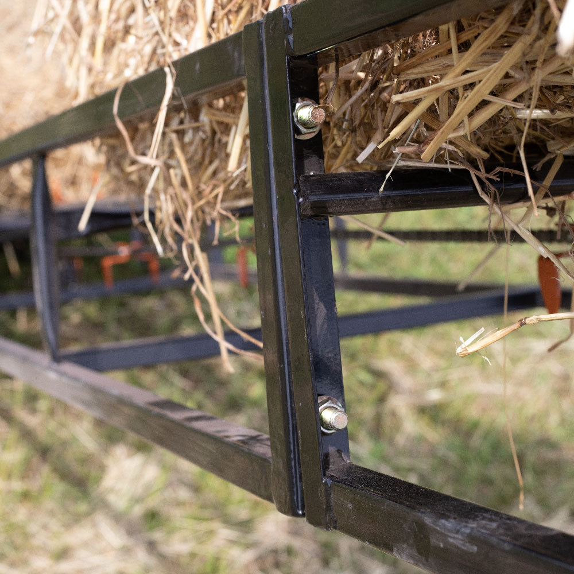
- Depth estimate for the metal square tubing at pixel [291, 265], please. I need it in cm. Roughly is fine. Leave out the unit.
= 82
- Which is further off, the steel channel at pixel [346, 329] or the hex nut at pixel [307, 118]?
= steel channel
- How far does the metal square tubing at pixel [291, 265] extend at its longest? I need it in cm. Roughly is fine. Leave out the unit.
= 42
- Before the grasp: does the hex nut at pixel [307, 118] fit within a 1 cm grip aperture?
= No.
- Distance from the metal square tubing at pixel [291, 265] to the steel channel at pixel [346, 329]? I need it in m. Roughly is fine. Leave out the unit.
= 0.78
